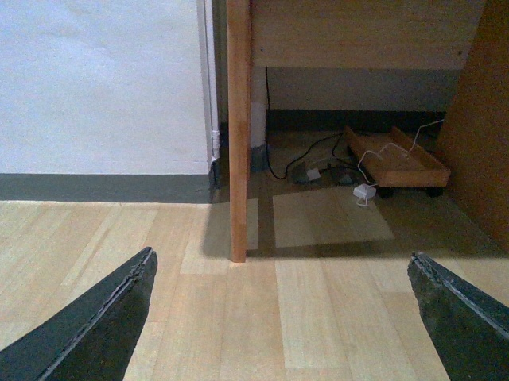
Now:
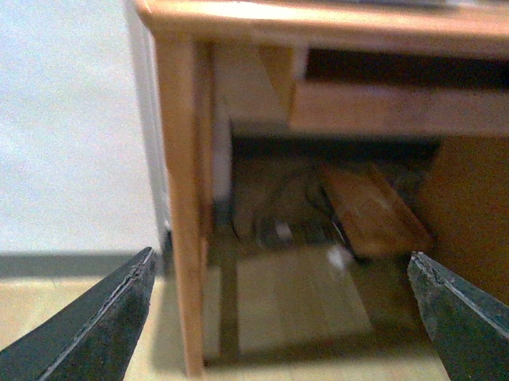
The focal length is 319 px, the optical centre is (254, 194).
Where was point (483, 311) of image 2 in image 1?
on the gripper
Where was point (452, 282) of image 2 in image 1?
on the gripper
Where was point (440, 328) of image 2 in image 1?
on the gripper
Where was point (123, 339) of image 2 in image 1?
on the gripper
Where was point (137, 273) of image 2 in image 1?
on the gripper
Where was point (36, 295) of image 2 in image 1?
hidden
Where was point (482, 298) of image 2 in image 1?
on the gripper
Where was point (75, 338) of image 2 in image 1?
on the gripper
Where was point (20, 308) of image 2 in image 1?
hidden
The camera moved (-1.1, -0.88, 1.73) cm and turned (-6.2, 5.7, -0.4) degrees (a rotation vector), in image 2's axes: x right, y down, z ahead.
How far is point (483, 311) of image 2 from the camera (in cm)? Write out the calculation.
Match in image 1: it moves with the camera, so can't triangulate
Depth ~ 7.4 cm
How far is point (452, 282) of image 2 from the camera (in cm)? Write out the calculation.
Match in image 1: it moves with the camera, so can't triangulate
Depth ~ 8.4 cm
